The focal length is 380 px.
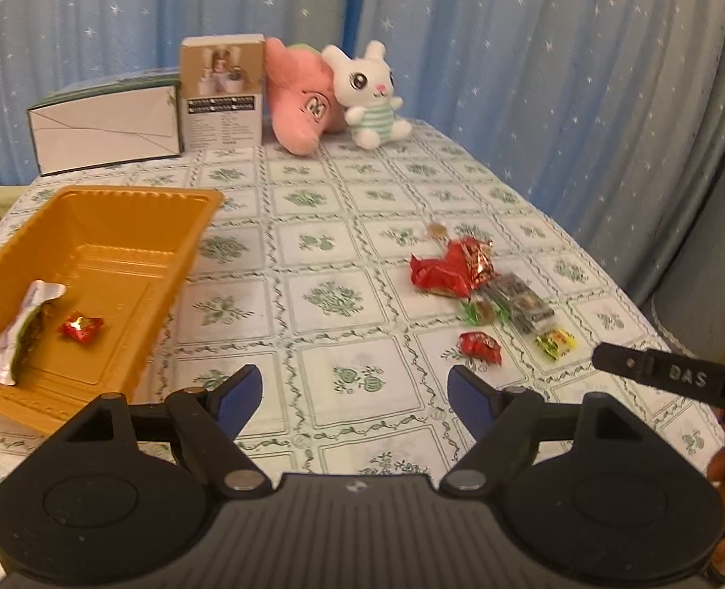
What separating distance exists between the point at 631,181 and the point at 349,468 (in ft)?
3.91

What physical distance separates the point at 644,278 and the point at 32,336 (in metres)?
1.59

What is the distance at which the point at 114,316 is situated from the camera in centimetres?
29.2

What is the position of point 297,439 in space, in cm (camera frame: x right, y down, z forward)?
(-4.4, 10.0, 24.5)

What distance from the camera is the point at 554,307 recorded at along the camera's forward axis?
381mm

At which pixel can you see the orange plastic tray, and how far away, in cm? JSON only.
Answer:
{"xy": [126, 212], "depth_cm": 34.0}

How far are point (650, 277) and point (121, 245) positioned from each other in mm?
1499

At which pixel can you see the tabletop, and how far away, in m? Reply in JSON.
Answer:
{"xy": [345, 273], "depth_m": 0.378}

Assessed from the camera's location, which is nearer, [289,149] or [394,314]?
[394,314]

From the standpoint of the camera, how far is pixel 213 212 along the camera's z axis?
31.9 centimetres

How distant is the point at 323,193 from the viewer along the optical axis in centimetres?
48.3

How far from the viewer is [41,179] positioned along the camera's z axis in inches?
17.55

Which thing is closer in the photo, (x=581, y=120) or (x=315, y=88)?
(x=315, y=88)

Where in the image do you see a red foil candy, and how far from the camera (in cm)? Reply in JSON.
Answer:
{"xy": [80, 327], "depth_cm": 25.4}

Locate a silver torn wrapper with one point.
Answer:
(18, 332)

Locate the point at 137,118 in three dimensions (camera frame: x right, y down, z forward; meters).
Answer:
(-0.348, -0.269, 0.465)

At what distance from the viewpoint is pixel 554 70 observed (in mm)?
735

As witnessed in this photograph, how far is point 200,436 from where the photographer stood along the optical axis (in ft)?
0.24

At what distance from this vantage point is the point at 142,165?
502 millimetres

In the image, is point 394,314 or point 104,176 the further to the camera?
point 104,176

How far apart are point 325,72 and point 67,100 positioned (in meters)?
0.44
